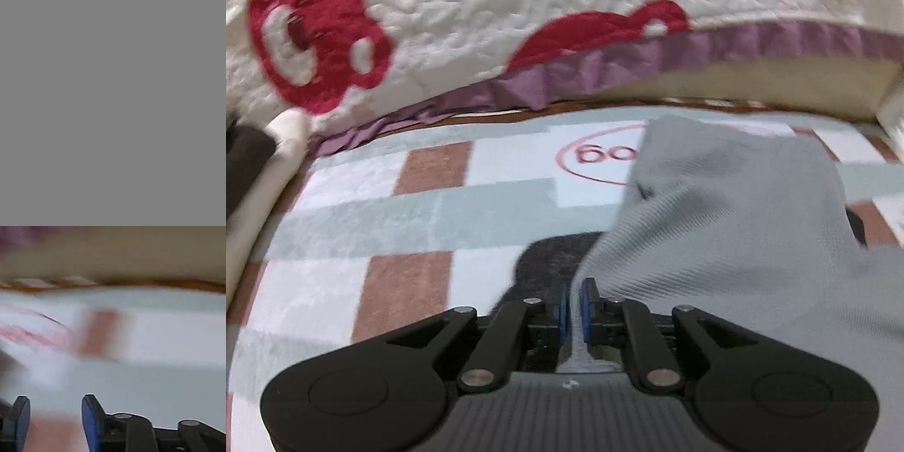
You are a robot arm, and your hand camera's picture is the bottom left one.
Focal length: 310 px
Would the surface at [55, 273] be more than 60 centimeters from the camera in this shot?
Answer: nope
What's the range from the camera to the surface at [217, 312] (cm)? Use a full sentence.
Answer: From the viewpoint of this photo, the surface at [217, 312] is 29.6 centimeters away.
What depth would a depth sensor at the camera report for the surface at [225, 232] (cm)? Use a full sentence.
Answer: The range from the camera to the surface at [225, 232] is 27.3 centimeters.
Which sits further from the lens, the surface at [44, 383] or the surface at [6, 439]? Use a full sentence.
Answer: Of the surface at [6, 439] and the surface at [44, 383], the one sitting further away is the surface at [44, 383].
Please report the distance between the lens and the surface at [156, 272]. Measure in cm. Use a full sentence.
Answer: Seen from the camera, the surface at [156, 272] lies at a depth of 33.2 centimeters.
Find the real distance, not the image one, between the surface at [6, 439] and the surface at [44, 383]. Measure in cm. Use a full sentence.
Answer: The actual distance between the surface at [6, 439] and the surface at [44, 383] is close to 18.4 centimeters.
